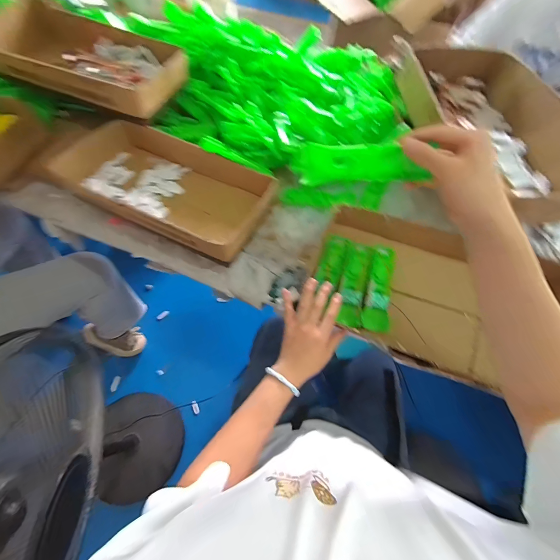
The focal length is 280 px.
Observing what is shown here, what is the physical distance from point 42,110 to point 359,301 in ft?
2.976

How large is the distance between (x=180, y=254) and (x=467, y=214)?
0.497 m

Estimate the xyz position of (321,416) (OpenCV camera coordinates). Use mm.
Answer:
(87, 283, 577)

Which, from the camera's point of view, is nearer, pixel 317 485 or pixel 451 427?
pixel 317 485

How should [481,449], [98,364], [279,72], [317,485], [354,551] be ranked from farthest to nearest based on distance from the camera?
[98,364]
[481,449]
[279,72]
[317,485]
[354,551]

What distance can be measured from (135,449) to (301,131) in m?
1.202

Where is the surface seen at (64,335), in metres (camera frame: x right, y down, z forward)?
(-0.781, 0.202, 1.006)

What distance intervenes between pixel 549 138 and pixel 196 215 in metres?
0.695

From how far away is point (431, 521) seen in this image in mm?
232

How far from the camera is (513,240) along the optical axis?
0.290 metres

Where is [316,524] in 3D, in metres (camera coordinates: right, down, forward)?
(0.027, 0.180, 0.204)

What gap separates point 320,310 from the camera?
0.465 metres

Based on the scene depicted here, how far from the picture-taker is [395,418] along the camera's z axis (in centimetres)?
63.9

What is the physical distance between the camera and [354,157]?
1.160 ft

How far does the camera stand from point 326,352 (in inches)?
17.76

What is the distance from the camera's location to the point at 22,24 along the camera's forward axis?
0.677 meters

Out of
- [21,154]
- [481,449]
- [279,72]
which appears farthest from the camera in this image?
[481,449]

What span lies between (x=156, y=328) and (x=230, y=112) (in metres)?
1.028

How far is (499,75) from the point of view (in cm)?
58.7

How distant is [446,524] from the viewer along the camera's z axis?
23.0 centimetres

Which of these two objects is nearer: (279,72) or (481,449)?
(279,72)

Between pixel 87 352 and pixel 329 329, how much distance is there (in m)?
1.045
